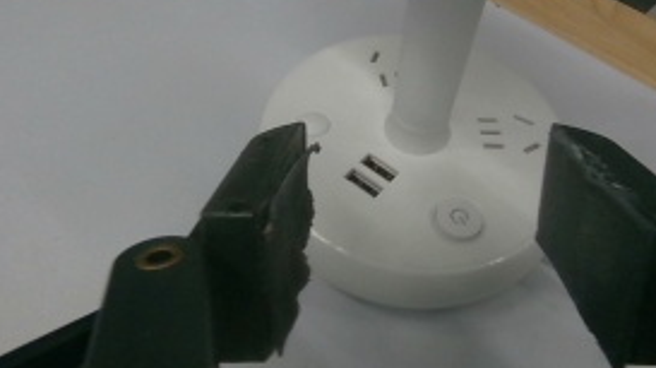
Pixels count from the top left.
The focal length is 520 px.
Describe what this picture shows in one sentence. Two dark gripper jaws frame a round white base with power outlets, two USB ports, a round button and an upright post, standing on a pale surface.
I need the width of the power button seen at x=455, y=217. Answer in centimetres. I'd say 1.5 cm.
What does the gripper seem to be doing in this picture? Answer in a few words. Reaching toward a white device
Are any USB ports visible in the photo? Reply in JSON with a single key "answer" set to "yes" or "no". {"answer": "yes"}
